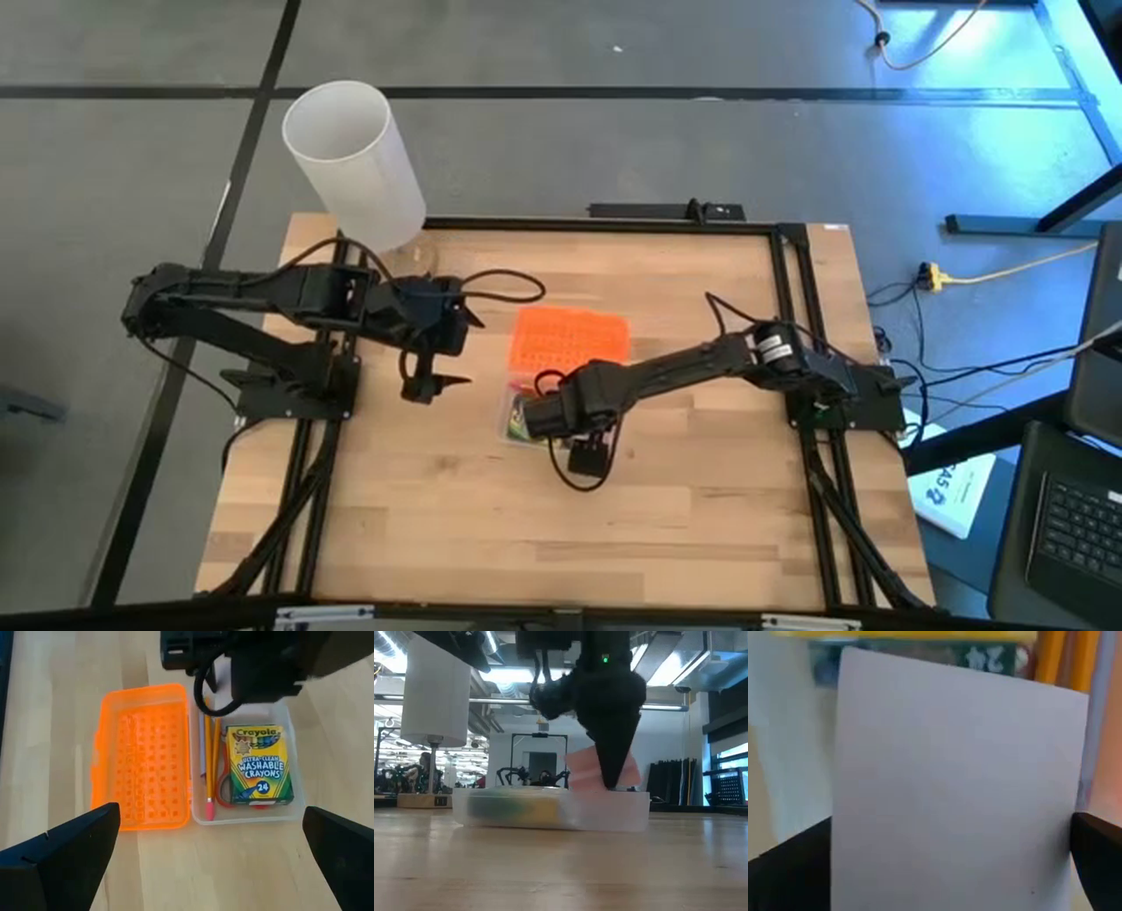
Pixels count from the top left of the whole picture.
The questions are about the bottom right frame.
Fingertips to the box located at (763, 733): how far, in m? 0.087 metres
